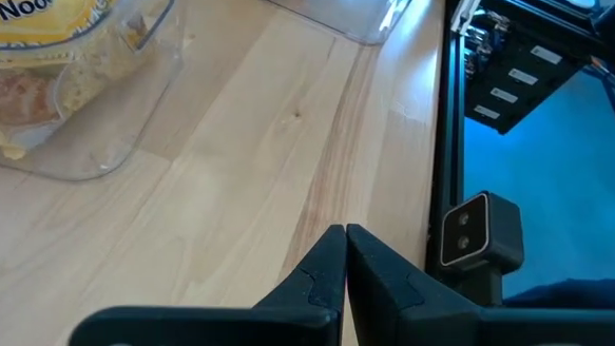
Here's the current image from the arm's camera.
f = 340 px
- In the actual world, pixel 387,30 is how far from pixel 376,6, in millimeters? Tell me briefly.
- Roughly 44 millimeters.
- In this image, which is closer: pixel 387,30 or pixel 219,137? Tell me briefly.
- Pixel 219,137 is closest.
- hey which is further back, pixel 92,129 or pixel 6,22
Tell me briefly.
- My answer is pixel 92,129.
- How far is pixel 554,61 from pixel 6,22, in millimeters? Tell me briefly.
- It's about 644 millimeters.
